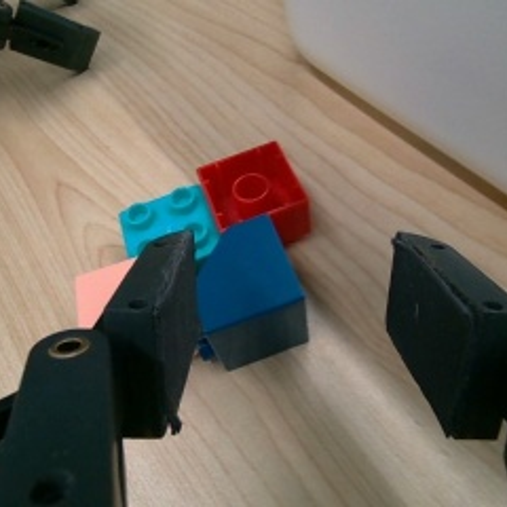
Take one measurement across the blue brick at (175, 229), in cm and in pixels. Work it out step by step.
Actual size ≈ 3.1 cm
Edges: (125, 246), (211, 218)
Size in pixels = √((211 − 125)² + (246 − 218)²) = 90 px
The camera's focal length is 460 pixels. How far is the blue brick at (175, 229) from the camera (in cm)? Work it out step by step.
Depth = focal length × actual size ÷ size in pixels = 460 × 3.1 ÷ 90 = 15.8 cm
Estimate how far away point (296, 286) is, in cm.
12.5
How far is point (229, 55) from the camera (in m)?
0.240
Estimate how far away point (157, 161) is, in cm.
20.4
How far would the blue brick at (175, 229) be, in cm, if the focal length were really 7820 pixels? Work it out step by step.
Depth = focal length × actual size ÷ size in pixels = 7820 × 3.1 ÷ 90 = 269.4 cm
